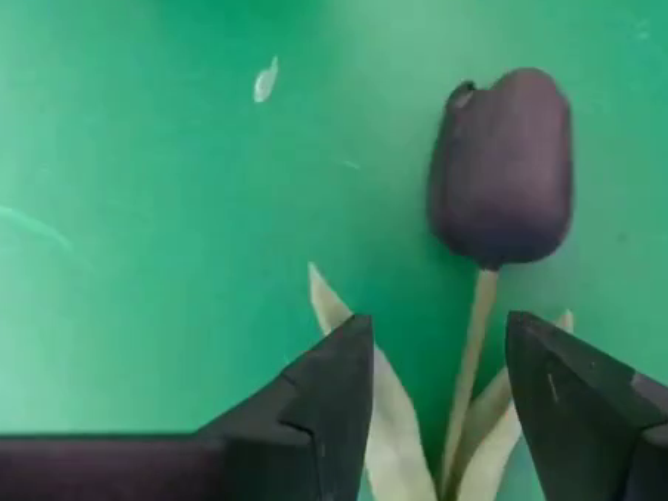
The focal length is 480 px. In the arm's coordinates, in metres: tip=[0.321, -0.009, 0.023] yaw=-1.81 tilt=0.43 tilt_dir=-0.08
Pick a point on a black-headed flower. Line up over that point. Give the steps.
Black-headed flower: pixel (498, 164)
Going straight down, the gripper lands at: (433, 332)
Error right in the image ≈ 0.014 m
Error up in the image ≈ 0.039 m
Image right, in the arm's axes = (cos(yaw), sin(yaw)) = (cos(-1.81), sin(-1.81)) = (-0.237, -0.972)
Image up, in the arm's axes = (-sin(yaw), cos(yaw)) = (0.972, -0.237)
Move = error right × image right + error up × image up = 0.014 × (-0.237, -0.972) + 0.039 × (0.972, -0.237) = (0.035, -0.023) m
Goal = tip + move = (0.321, -0.009) + (0.035, -0.023) = (0.356, -0.032) m
Length of the move = √(0.035² + (-0.023)²) = 0.042 m
Lined up before the move (within 0.02 m)? 0.042 ≥ 0.02, so no
